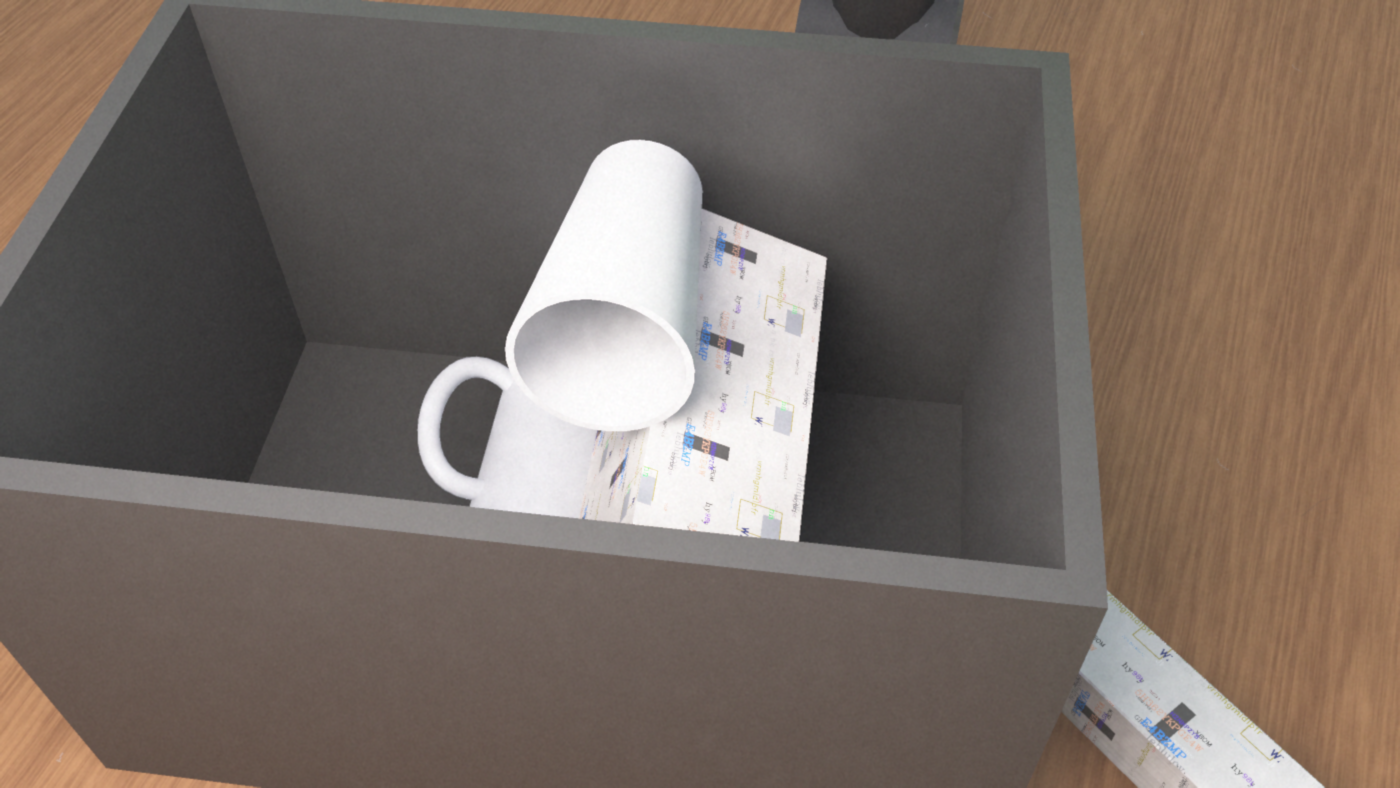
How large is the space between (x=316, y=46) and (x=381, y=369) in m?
0.20

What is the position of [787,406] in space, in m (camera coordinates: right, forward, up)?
(0.036, 0.552, -0.005)

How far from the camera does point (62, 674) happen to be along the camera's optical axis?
515 millimetres

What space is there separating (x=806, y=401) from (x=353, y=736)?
224 millimetres

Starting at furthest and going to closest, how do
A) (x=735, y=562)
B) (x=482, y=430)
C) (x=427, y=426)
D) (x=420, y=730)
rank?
1. (x=482, y=430)
2. (x=427, y=426)
3. (x=420, y=730)
4. (x=735, y=562)

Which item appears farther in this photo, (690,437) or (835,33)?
(835,33)

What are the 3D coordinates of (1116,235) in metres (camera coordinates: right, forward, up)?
(0.246, 0.794, 0.094)

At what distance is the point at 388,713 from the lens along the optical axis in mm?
505

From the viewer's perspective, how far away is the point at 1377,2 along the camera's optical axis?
3.080 ft

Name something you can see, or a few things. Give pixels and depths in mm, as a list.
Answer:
- cup (631, 265): 491 mm

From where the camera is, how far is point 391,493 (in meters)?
0.68

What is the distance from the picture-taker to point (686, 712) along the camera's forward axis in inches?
18.56

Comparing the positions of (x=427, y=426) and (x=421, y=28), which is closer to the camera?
(x=421, y=28)

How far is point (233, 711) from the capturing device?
1.712 ft

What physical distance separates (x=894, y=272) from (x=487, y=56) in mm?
213

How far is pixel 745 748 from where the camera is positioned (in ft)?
1.60

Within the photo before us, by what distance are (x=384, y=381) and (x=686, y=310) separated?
27.7 centimetres

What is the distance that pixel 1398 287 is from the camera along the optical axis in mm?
766
